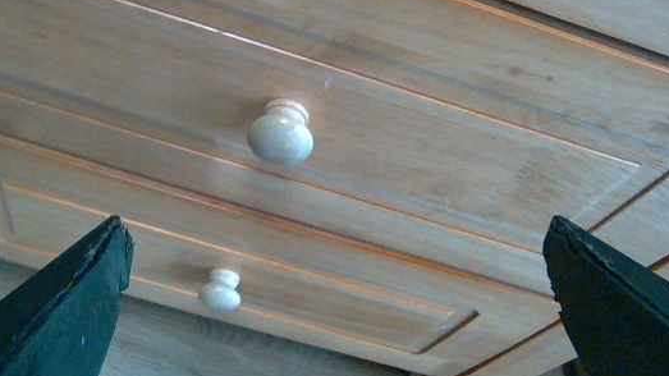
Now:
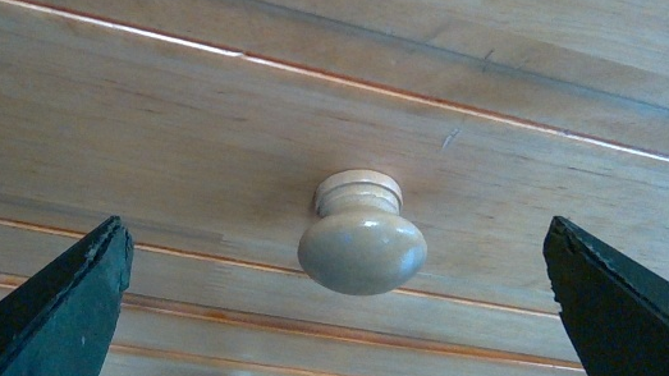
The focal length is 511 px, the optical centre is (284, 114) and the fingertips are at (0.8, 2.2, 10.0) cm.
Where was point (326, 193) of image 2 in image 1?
[266, 109]
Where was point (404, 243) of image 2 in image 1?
[298, 134]
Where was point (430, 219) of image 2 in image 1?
[328, 134]
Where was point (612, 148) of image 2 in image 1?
[412, 94]
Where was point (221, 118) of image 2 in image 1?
[212, 63]
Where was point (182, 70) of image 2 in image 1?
[193, 37]
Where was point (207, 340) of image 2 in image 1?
[207, 225]
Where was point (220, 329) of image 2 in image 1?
[215, 215]
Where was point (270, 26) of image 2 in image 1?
[234, 18]
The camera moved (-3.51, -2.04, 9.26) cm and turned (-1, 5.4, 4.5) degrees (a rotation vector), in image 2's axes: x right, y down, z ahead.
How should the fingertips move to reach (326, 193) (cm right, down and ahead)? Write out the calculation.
In image 1: (266, 109)
Lens distortion: small
With the camera's turn undone = (266, 109) rotated by (1, -5.4, -4.5) degrees = (217, 103)
Parallax in x = 217 - 326 = -109 px
Pixels from centre = 217 - 284 = -67 px
Depth = (focal length × move right - pixels from centre × move ahead) / parallax = (511 × (-3.51) - (-67) × 9.26) / (-109) = (-1793.61 - (-620.42)) / (-109) = -1173.19 / (-109) = 10.8 cm
Right of the camera = (x - centre x) × depth / focal length = (326 - 284) × 10.8 / 511 = 0.9 cm
Down from the camera = (y - centre y) × depth / focal length = (193 - 114) × 10.8 / 511 = 1.7 cm
From the fingertips = (right, down, depth) - fingertips = (0.9, 1.7, 10.8) - (0.8, 2.2, 10.0) = (0.1, -0.5, 0.8) cm
Between the fingers? maybe
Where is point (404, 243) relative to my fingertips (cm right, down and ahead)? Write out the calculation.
In image 1: (298, 134)
Lens distortion: small
With the camera's turn undone = (298, 134) rotated by (1, -5.4, -4.5) degrees = (251, 126)
Parallax in x = 251 - 404 = -153 px
Pixels from centre = 251 - 284 = -33 px
Depth = (focal length × move right - pixels from centre × move ahead) / parallax = (511 × (-3.51) - (-33) × 9.26) / (-153) = (-1793.61 - (-305.58)) / (-153) = -1488.03 / (-153) = 9.7 cm
Right of the camera = (x - centre x) × depth / focal length = (404 - 284) × 9.7 / 511 = 2.3 cm
Down from the camera = (y - centre y) × depth / focal length = (243 - 114) × 9.7 / 511 = 2.4 cm
From the fingertips = (right, down, depth) - fingertips = (2.3, 2.4, 9.7) - (0.8, 2.2, 10.0) = (1.5, 0.2, -0.3) cm
Between the fingers? yes
